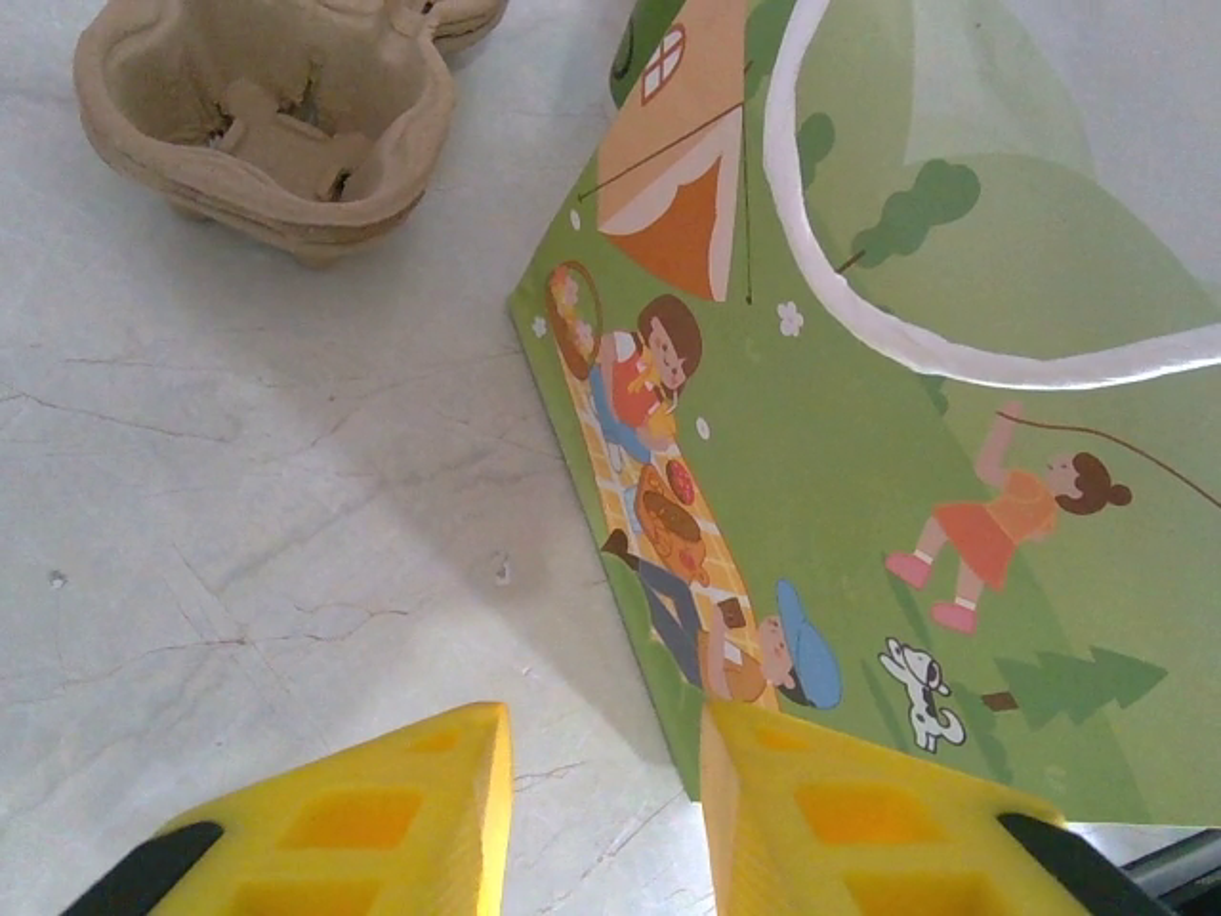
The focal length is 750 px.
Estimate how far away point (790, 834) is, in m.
0.061
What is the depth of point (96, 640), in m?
0.218
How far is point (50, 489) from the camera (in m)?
0.227
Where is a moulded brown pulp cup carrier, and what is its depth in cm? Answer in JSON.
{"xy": [287, 123], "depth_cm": 28.4}
